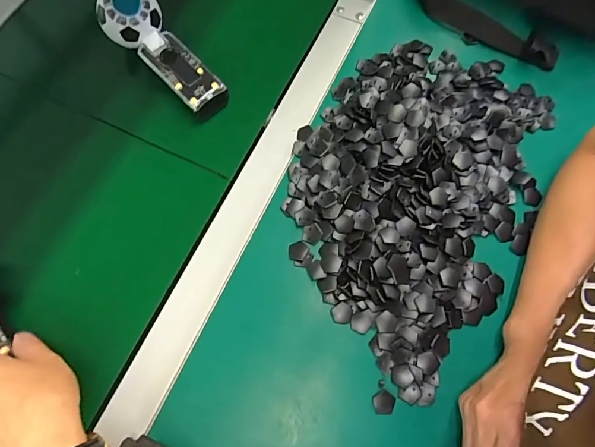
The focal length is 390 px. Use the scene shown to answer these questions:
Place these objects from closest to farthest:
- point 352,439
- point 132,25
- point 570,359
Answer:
point 570,359
point 352,439
point 132,25

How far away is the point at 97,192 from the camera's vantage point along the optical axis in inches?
17.03

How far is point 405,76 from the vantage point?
1.375ft

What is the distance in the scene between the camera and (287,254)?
0.370m

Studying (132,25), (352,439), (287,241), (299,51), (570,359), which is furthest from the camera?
(299,51)

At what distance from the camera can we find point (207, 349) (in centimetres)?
33.8

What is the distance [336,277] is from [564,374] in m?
0.178

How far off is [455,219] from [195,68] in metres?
0.308

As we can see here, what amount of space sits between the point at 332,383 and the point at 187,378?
0.401 feet

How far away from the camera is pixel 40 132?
42.1cm

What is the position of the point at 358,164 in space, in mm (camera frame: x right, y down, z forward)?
(60, -57, 383)

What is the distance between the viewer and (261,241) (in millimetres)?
371

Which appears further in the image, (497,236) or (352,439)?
(497,236)

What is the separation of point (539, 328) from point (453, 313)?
0.064 metres

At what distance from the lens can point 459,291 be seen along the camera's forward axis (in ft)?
1.159

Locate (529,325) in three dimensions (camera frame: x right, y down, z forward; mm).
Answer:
(187, 82, 317)

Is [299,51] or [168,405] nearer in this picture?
[168,405]

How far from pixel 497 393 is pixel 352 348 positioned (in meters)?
0.114

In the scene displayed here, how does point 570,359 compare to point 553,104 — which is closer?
point 570,359

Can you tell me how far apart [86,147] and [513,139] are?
449 millimetres

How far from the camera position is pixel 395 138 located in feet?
1.285

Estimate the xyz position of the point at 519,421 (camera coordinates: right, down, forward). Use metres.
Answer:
(0.148, 0.132, 0.264)

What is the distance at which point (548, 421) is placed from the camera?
22.2 cm
